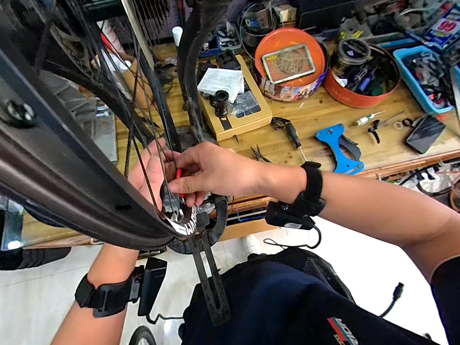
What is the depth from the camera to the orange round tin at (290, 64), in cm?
78.0
